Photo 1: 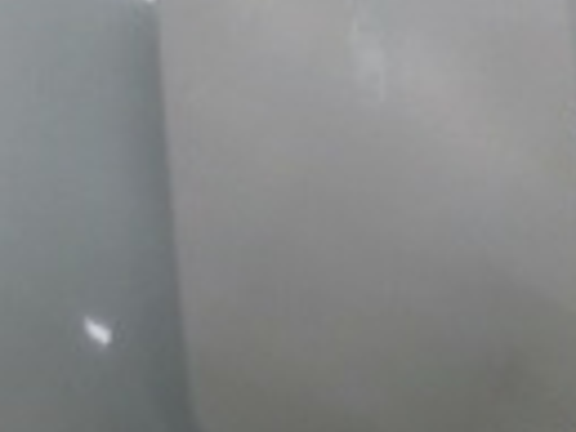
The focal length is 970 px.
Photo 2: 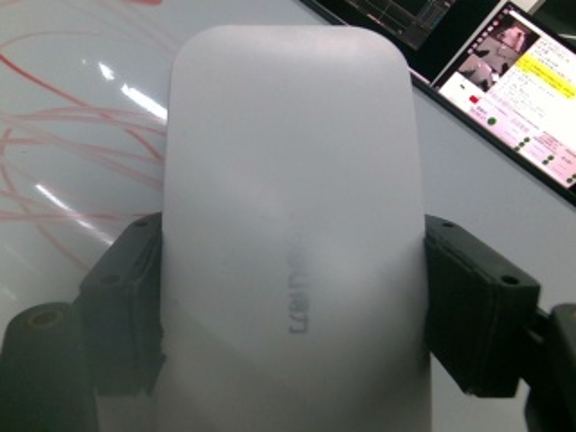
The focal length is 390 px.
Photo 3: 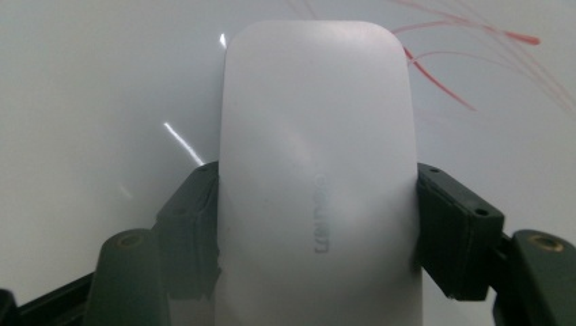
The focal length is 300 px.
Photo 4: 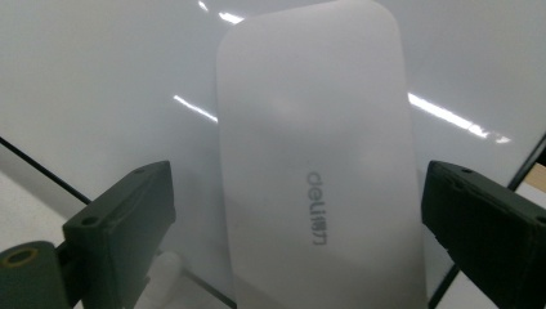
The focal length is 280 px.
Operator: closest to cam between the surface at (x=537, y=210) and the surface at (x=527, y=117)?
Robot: The surface at (x=537, y=210) is in front.
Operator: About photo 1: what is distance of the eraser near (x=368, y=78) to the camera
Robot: I'd say 6.0 inches.
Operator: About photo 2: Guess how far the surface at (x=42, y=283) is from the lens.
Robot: The surface at (x=42, y=283) sits about 4.2 inches away.
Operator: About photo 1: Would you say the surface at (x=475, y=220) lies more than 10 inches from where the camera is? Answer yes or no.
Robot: no
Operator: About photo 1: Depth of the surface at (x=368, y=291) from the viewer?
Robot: About 5.9 inches.
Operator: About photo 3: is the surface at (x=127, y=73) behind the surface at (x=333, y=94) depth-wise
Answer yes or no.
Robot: yes
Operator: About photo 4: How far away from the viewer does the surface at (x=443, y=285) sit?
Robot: 4.2 inches, roughly.
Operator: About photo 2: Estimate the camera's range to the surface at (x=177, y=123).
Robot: Estimated at 3.5 inches.
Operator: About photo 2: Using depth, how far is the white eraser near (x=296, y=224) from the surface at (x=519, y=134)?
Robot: About 64.4 inches, straight-line.
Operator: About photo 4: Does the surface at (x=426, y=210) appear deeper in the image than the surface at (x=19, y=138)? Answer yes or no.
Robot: no
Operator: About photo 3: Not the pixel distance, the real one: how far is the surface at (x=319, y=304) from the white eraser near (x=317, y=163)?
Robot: About 1.6 inches apart.
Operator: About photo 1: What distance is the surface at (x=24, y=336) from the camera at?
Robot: Close to 6.5 inches.
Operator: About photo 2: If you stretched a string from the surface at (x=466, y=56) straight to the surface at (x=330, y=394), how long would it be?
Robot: They're about 63.0 inches apart.
